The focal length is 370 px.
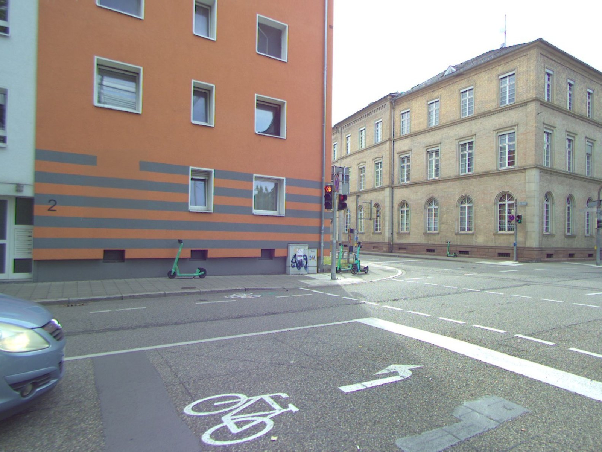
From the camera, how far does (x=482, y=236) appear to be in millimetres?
26876

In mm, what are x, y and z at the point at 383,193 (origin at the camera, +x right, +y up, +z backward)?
(7713, 2928, -34647)

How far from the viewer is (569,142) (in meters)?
27.3

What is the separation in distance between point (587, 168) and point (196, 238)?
30.8 m

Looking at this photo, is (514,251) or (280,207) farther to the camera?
(514,251)

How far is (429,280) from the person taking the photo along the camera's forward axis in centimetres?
1186

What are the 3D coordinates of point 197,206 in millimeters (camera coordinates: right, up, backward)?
(-3353, 593, -11945)

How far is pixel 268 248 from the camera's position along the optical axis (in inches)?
538

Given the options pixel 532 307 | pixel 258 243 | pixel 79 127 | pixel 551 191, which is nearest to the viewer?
pixel 532 307

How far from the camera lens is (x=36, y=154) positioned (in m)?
9.67

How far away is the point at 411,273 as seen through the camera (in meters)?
14.3

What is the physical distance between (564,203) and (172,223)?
27.9m

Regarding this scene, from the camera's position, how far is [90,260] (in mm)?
10471

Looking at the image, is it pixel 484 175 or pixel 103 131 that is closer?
pixel 103 131

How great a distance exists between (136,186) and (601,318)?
11386 mm

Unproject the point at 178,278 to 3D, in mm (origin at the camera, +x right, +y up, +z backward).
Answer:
(-3519, -1449, -10559)

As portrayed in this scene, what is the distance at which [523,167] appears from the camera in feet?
80.6

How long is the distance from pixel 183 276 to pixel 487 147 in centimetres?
2393

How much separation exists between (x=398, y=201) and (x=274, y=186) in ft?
72.6

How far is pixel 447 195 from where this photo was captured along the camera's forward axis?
1157 inches

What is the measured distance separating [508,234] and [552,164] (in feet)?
18.4

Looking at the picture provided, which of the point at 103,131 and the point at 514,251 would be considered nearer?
the point at 103,131

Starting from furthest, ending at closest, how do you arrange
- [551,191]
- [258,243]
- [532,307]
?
[551,191] > [258,243] > [532,307]
